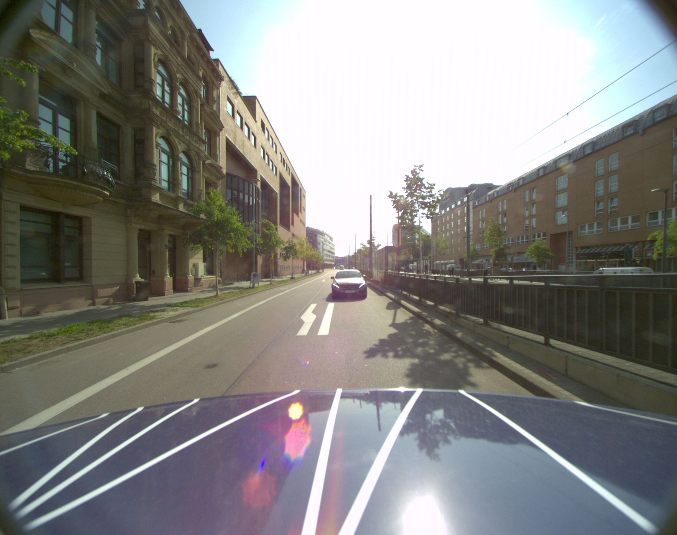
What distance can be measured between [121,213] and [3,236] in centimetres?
395

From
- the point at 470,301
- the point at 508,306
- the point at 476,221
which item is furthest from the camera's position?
the point at 476,221

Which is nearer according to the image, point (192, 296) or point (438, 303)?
point (438, 303)

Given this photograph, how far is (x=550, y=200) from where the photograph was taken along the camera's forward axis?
39.6 meters

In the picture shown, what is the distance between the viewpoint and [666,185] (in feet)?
83.0

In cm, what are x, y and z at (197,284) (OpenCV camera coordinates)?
(-948, 95, 1588)

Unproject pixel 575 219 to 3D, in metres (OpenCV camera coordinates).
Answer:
(35.01, -7.54, 35.32)

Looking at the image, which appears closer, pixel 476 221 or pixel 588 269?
pixel 588 269

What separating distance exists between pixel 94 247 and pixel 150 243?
325 cm

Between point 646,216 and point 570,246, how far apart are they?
37.0 feet

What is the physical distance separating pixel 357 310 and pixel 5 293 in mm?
10775

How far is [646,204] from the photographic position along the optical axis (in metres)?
27.0

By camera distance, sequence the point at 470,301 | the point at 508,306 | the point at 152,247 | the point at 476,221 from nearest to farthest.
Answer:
1. the point at 508,306
2. the point at 470,301
3. the point at 152,247
4. the point at 476,221

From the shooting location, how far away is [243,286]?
65.3 ft

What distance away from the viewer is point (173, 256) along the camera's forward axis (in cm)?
1439

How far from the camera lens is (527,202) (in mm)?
44526

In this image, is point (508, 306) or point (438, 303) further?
point (438, 303)

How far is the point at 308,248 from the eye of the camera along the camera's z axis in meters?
41.6

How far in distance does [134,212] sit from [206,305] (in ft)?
17.6

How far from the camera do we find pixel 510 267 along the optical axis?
2001 inches

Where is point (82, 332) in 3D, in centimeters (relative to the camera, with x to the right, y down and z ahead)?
(-669, 163, 618)

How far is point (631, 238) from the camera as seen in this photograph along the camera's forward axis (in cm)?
2846

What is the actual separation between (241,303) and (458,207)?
7500 centimetres
